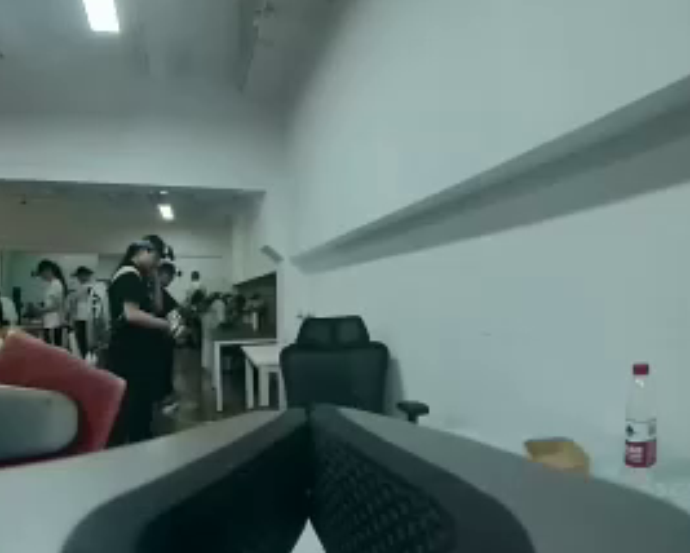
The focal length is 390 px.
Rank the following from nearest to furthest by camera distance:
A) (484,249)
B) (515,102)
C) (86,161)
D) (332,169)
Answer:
(515,102)
(484,249)
(332,169)
(86,161)

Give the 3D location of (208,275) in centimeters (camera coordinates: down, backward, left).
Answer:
(0.5, -520.1, 188.8)

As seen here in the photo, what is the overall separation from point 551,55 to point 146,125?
336.8 centimetres

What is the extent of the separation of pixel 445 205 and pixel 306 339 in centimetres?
95.4

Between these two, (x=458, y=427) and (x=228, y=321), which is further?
(x=228, y=321)

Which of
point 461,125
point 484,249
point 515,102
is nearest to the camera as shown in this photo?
point 515,102

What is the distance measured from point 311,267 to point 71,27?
2.90 m

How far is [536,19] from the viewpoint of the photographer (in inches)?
33.20

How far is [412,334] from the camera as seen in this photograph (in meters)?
1.85

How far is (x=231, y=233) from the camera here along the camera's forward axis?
210.19 inches

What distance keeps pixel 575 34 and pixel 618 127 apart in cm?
24.5

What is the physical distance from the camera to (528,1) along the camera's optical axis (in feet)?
2.79

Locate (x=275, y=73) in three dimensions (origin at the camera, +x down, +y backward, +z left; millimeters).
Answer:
(-1795, -3128, 608)

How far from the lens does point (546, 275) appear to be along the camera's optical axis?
3.656 ft

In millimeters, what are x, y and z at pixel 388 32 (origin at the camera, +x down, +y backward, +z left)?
(-1106, -1570, -217)

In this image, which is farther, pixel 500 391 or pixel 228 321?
pixel 228 321

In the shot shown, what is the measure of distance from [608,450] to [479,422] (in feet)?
2.03

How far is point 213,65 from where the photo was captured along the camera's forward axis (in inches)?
123.25

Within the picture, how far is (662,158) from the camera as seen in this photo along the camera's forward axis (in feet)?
2.47

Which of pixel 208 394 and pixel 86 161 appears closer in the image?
pixel 86 161

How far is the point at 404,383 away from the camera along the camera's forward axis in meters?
1.91

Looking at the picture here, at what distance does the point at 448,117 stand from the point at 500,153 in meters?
0.30

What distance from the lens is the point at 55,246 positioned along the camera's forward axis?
4.41 meters
